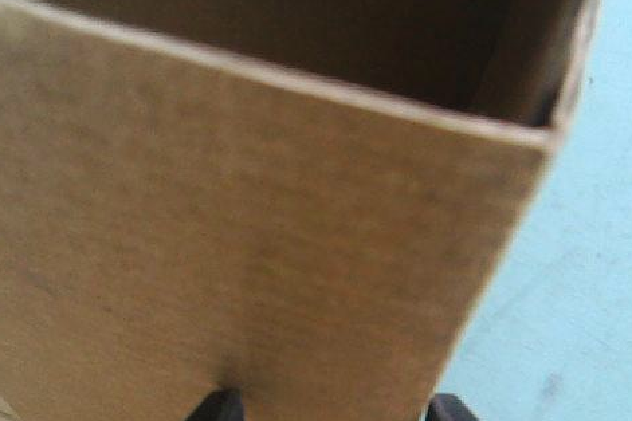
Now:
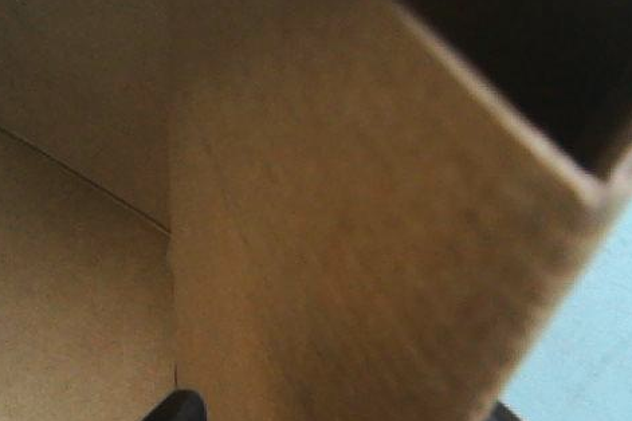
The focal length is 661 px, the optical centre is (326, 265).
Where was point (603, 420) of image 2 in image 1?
[491, 376]
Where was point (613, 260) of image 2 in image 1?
hidden
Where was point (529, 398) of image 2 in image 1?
hidden
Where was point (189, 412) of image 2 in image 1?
on the gripper
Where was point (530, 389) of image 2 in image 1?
hidden
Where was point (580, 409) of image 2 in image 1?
[470, 366]
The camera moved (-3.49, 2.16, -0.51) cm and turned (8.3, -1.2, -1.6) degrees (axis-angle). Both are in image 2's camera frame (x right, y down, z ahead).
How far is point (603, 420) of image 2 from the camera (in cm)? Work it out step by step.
Match in image 1: (491, 376)
Lens distortion: small
With the camera's turn undone = (491, 376) rotated by (-8.3, 1.2, 1.6) degrees = (507, 484)
Parallax in x = 507 - 603 = -96 px
Pixels from centre = 507 - 326 = 181 px
Depth = (focal length * move right - pixels from centre * move ahead) / parallax = (661 * (-3.49) - 181 * (-0.51)) / (-96) = (-2306.89 - (-92.31)) / (-96) = -2214.58 / (-96) = 23.1 cm
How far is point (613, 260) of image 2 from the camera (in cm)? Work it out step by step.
Match in image 1: hidden, so can't triangulate
Depth by eye: about 27.8 cm
